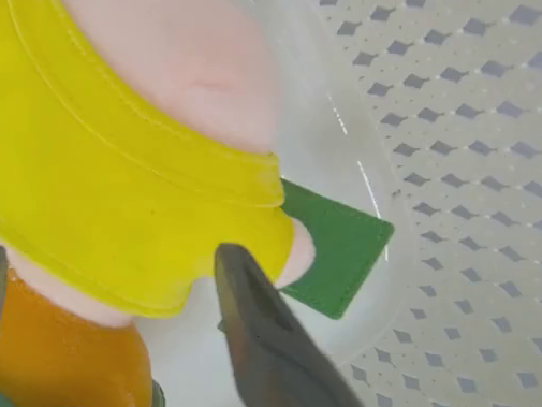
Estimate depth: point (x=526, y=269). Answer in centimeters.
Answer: 18.7
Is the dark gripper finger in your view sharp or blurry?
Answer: Somewhat blurry
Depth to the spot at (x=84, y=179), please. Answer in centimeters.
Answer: 13.0
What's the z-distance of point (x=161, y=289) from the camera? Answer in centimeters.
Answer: 14.2
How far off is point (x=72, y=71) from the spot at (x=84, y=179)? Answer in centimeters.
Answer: 2.9
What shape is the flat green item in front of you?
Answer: Rectangular
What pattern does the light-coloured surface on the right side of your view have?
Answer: It has a repeating pattern of diamond-shaped holes.
